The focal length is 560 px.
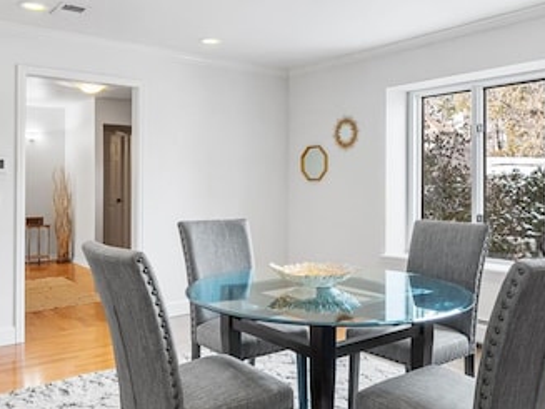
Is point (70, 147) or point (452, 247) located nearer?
point (452, 247)

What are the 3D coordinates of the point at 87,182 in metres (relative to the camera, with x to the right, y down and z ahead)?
(-2.56, -0.31, 7.76)

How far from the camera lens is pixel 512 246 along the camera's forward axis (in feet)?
13.9

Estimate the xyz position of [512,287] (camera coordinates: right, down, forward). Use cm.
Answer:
(65, 22, 155)

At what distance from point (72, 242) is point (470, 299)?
7.03 metres

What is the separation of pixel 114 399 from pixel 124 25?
8.34 feet

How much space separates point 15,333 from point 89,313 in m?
1.03

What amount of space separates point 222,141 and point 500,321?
3.97 meters

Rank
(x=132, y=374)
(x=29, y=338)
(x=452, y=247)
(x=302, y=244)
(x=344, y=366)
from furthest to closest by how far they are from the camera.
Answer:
(x=302, y=244) > (x=29, y=338) > (x=344, y=366) > (x=452, y=247) > (x=132, y=374)

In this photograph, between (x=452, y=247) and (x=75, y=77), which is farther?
(x=75, y=77)

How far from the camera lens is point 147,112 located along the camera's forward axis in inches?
188

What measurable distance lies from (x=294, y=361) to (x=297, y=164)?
239 centimetres

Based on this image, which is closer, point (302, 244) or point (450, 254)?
point (450, 254)

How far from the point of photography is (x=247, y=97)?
17.8 feet

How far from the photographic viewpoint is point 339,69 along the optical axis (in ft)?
16.8

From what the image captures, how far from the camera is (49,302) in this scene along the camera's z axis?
5522 mm

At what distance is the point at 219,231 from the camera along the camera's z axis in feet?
10.6

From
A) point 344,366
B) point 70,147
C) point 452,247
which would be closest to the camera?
point 452,247

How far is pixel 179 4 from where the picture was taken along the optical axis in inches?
139

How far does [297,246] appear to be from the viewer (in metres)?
5.67

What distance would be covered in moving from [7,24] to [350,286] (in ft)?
10.2

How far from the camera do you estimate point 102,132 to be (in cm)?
738

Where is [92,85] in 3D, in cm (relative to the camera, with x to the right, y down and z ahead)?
(-155, -102, 480)
